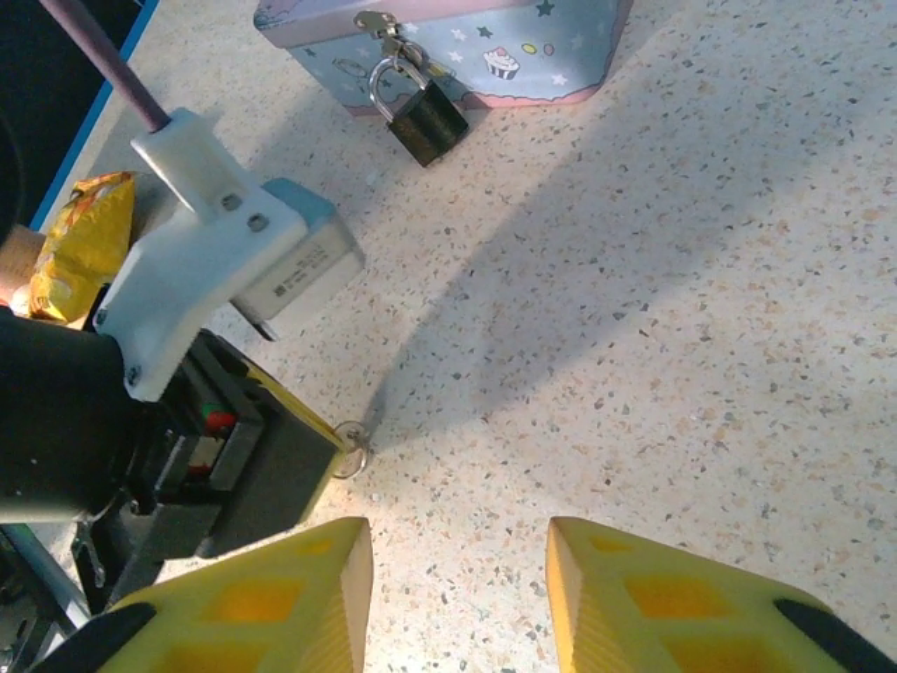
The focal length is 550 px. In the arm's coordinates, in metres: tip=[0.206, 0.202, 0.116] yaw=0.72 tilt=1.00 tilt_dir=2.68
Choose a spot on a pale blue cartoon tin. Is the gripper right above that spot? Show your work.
Pale blue cartoon tin: pixel (499, 52)
Going straight down, the gripper lands at: (625, 567)
Offset right in the image ~ -0.015 m
Offset up in the image ~ 0.203 m
Image right, in the arm's axes = (cos(yaw), sin(yaw)) = (cos(0.72), sin(0.72)) = (0.752, 0.659)
Image up, in the arm's axes = (-sin(yaw), cos(yaw)) = (-0.659, 0.752)
Move = offset right * image right + offset up * image up = -0.015 * (0.752, 0.659) + 0.203 * (-0.659, 0.752) = (-0.145, 0.143) m
Goal = tip + move = (0.206, 0.202) + (-0.145, 0.143) = (0.061, 0.345) m
Length of the move = sqrt((-0.145)**2 + 0.143**2) = 0.204 m
Lined up (within 0.02 m)? 0.204 >= 0.02, so no
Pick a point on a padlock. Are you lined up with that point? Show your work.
Padlock: pixel (428, 125)
Going straight down, the gripper lands at: (625, 567)
Offset right in the image ~ -0.062 m
Offset up in the image ~ 0.202 m
Image right, in the arm's axes = (cos(yaw), sin(yaw)) = (cos(0.72), sin(0.72)) = (0.752, 0.659)
Image up, in the arm's axes = (-sin(yaw), cos(yaw)) = (-0.659, 0.752)
Move = offset right * image right + offset up * image up = -0.062 * (0.752, 0.659) + 0.202 * (-0.659, 0.752) = (-0.180, 0.111) m
Goal = tip + move = (0.206, 0.202) + (-0.180, 0.111) = (0.026, 0.313) m
Length of the move = sqrt((-0.180)**2 + 0.111**2) = 0.211 m
Lined up (within 0.02 m)? 0.211 >= 0.02, so no
